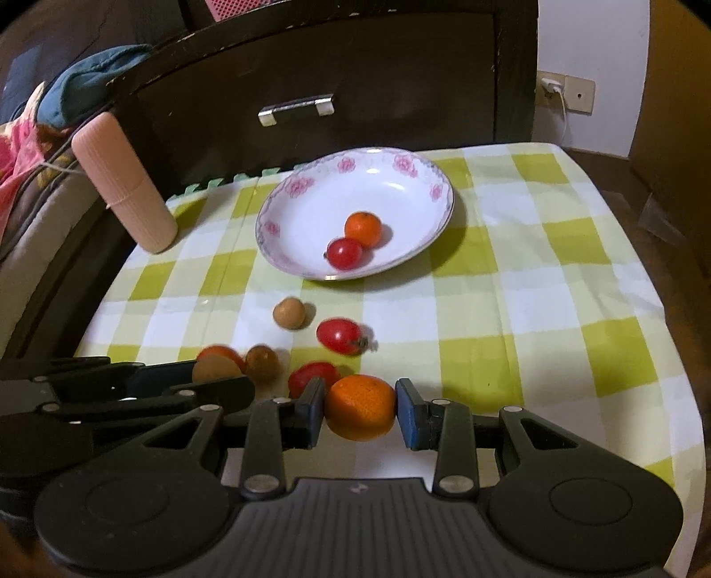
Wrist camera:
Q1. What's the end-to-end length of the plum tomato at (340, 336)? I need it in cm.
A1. That's around 4 cm.

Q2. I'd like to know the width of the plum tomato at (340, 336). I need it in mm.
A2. It measures about 25 mm.

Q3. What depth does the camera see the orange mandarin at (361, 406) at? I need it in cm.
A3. Depth: 12 cm.

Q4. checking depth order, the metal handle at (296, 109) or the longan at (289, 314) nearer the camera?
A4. The longan is closer.

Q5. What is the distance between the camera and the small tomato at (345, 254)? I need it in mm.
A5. The camera is 259 mm from the small tomato at (345, 254).

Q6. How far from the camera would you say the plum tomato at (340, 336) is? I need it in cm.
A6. 23 cm, roughly.

